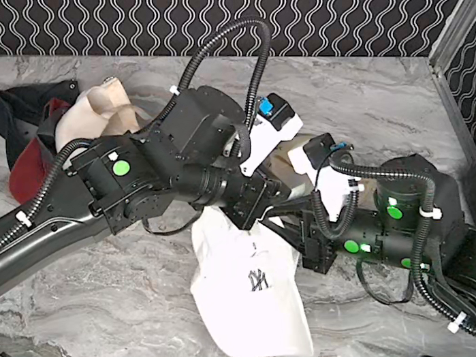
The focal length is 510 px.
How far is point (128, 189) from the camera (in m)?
0.453
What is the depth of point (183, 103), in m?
0.488
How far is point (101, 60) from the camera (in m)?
1.243
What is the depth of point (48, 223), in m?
0.442
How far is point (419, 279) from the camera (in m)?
0.498
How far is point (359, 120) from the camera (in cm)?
112.9
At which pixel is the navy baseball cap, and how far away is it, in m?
(22, 110), 0.996 m
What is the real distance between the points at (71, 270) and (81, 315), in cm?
7.8
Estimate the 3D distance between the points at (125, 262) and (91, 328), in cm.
12.4
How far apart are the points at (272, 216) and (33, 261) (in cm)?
31.2
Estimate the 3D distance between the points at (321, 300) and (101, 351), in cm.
38.0
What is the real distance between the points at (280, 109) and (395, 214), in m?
0.156
